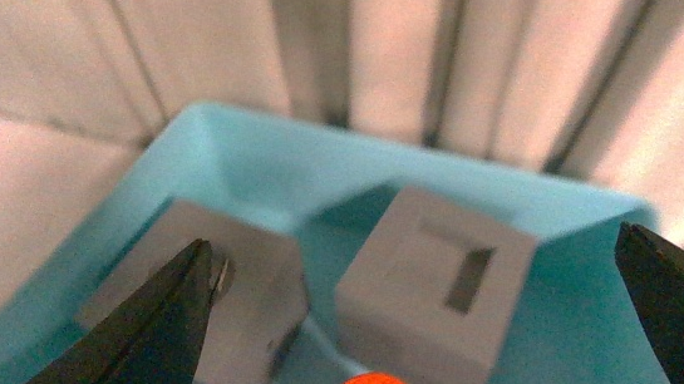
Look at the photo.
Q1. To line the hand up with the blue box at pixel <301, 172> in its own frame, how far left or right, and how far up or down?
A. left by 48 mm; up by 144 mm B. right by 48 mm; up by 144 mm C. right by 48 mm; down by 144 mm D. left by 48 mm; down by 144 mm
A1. D.

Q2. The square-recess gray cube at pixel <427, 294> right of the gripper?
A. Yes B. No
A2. A.

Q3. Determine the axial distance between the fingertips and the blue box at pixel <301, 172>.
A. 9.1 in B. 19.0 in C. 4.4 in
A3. A.

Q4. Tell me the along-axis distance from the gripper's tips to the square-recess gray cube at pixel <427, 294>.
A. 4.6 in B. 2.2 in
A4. A.

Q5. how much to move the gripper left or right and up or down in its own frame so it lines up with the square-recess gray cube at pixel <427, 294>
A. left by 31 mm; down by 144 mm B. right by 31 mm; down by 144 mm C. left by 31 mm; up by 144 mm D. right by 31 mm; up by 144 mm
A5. B.

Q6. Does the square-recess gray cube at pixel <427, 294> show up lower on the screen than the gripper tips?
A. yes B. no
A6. A.

